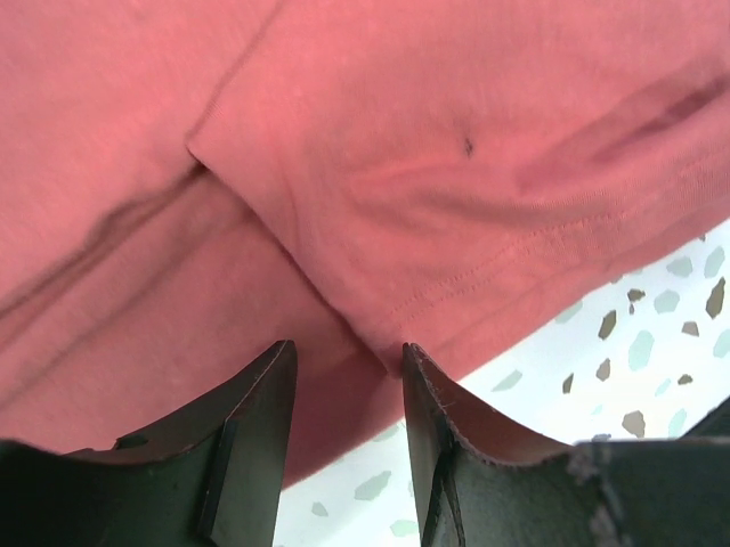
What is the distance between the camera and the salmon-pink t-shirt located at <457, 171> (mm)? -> roughly 150 mm
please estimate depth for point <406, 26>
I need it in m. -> roughly 0.139 m
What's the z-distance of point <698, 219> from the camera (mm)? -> roughly 190 mm
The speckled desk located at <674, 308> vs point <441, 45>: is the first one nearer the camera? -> no
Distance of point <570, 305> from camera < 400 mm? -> yes
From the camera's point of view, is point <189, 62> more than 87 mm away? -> yes
